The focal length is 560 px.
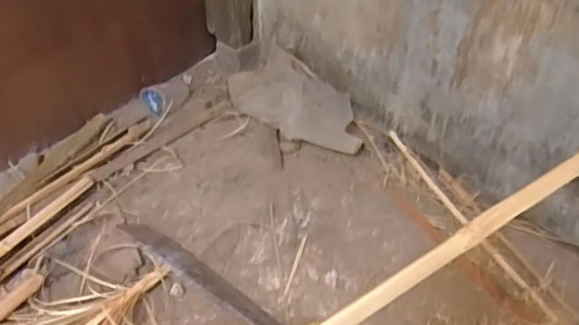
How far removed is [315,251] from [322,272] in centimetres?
4.2

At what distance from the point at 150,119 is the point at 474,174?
0.652 m

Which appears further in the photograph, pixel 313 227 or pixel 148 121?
pixel 148 121

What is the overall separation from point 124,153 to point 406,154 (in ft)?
1.791

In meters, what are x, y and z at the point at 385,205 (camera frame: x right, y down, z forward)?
(0.174, 0.078, 1.025)

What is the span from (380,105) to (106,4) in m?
0.574

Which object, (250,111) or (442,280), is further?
(250,111)

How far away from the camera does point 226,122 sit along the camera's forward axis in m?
1.181

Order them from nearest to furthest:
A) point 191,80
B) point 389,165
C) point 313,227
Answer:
point 313,227, point 389,165, point 191,80

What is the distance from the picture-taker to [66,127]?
45.09 inches

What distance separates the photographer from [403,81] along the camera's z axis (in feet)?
3.448

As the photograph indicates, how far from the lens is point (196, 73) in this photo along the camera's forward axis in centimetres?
128.8

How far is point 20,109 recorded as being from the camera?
41.38 inches

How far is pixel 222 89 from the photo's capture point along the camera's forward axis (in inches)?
49.63

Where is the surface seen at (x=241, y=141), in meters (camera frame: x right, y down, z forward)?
(-0.096, -0.043, 1.141)

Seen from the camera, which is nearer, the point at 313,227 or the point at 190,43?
the point at 313,227

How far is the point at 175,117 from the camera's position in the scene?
1.178 meters

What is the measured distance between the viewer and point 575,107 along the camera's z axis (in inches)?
32.91

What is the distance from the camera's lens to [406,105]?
1079 mm

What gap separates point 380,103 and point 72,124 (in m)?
0.628

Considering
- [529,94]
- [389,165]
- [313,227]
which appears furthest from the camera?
[389,165]

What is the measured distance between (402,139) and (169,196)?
468mm

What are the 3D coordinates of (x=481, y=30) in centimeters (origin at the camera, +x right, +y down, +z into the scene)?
(29.9, -20.6, 87.9)
